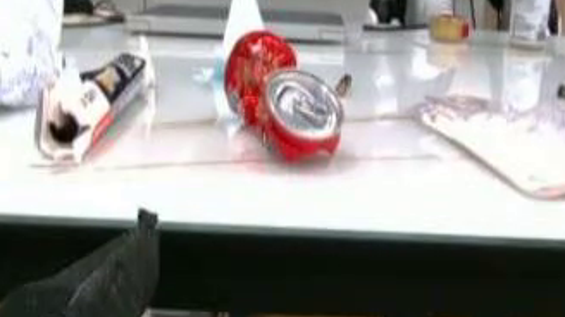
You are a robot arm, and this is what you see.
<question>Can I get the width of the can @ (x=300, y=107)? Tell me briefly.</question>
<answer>roughly 52 mm</answer>
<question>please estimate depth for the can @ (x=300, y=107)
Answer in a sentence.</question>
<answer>I'd say 355 mm.</answer>
